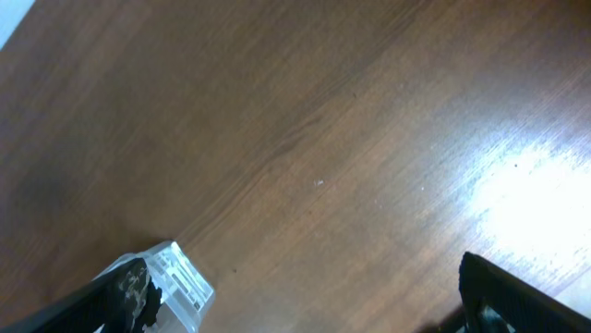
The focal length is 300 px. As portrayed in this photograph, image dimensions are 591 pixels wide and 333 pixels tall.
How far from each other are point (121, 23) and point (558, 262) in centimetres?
67.0

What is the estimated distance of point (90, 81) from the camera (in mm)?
435

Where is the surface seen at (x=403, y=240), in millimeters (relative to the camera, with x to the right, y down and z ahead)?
(148, 101, 401)

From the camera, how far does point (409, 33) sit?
379 millimetres

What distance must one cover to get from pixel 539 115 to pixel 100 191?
61.0 cm

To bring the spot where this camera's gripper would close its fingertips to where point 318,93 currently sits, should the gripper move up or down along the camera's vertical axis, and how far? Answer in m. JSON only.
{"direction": "up", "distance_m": 0.130}

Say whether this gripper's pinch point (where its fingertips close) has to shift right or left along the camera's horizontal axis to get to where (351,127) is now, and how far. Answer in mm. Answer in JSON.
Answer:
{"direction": "right", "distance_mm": 78}

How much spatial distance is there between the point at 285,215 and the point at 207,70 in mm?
227

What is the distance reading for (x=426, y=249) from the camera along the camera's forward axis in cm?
39.9

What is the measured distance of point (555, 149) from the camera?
369mm

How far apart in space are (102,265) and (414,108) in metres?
0.510

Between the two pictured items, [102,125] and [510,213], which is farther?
[102,125]

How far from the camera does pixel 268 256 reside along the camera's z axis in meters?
0.425

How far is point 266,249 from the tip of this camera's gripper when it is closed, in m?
0.342

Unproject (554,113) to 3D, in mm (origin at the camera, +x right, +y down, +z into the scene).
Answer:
(323, -64, 366)

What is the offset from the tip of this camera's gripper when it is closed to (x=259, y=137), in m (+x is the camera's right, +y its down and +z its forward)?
(-0.045, -0.073, 0.318)

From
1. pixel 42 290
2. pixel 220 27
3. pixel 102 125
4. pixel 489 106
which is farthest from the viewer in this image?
pixel 42 290

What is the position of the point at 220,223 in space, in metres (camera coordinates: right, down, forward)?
(-0.104, 0.083, 0.429)

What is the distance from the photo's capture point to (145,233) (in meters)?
0.444

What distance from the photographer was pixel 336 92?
396 millimetres

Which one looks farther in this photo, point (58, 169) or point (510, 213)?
point (58, 169)

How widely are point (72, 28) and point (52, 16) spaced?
0.036 metres

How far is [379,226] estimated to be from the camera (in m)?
0.404

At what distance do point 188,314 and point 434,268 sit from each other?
1.041 ft

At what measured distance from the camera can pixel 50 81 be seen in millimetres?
442

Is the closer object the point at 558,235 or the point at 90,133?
the point at 558,235

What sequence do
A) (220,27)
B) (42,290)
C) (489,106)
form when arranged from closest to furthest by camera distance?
(489,106), (220,27), (42,290)
